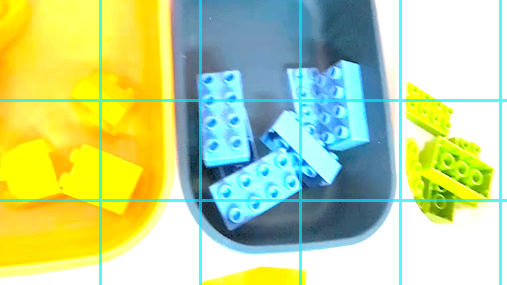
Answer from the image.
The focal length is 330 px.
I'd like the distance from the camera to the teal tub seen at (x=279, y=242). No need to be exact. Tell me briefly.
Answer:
Depth: 0.22 meters.
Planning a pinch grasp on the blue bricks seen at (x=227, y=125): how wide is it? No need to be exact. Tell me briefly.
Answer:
My estimate is 0.03 meters.
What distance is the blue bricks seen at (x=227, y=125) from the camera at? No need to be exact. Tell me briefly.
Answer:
I'd say 0.24 meters.
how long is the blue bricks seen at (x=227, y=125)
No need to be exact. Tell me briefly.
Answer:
close to 0.07 meters
